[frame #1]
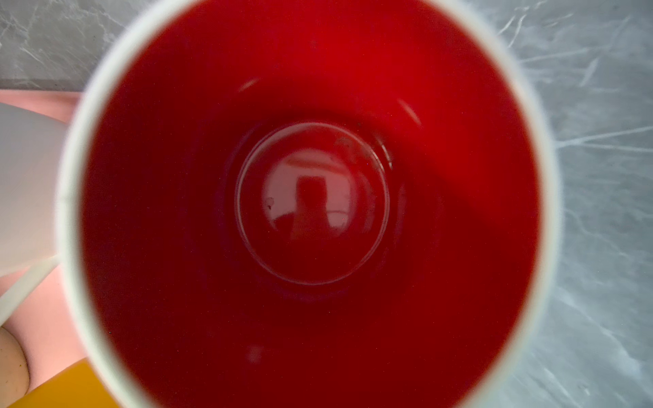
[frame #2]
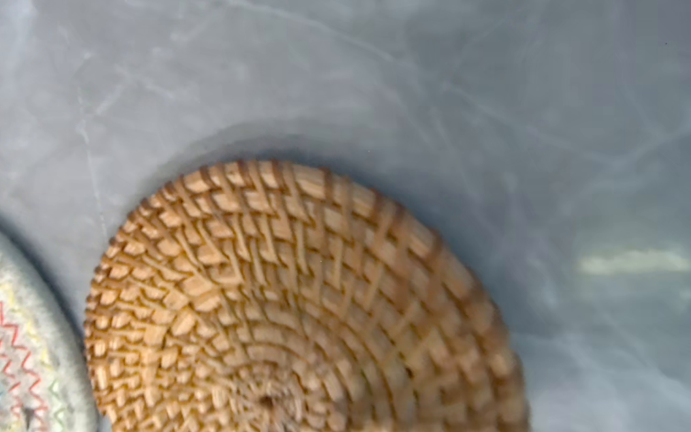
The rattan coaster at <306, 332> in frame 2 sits four inches from the camera.
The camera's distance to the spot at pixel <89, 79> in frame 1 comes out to six inches.
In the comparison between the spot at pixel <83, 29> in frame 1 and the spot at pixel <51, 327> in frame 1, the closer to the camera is the spot at pixel <83, 29> in frame 1.
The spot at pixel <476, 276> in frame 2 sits four inches from the camera.
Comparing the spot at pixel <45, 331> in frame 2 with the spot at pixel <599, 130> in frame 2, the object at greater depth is the spot at pixel <45, 331> in frame 2.
